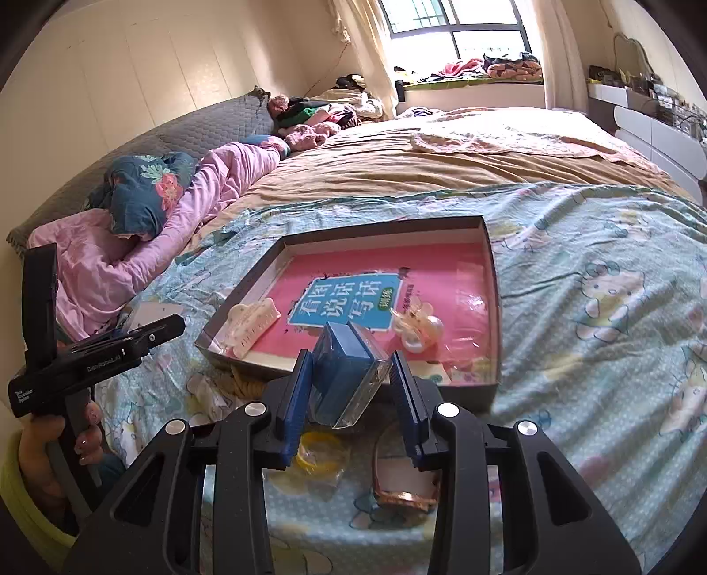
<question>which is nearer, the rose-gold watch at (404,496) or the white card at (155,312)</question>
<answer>rose-gold watch</answer>
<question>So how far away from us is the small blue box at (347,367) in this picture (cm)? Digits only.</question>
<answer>10.5</answer>
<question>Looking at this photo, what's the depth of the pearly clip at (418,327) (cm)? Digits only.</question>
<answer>21.5</answer>
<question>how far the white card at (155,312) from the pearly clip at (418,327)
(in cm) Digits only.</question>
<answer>23.6</answer>
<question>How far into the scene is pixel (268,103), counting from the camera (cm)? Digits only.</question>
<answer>180.1</answer>
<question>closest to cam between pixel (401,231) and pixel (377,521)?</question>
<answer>pixel (377,521)</answer>
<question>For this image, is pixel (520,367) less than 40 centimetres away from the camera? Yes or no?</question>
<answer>yes</answer>
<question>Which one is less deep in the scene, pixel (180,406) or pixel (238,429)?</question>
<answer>pixel (238,429)</answer>
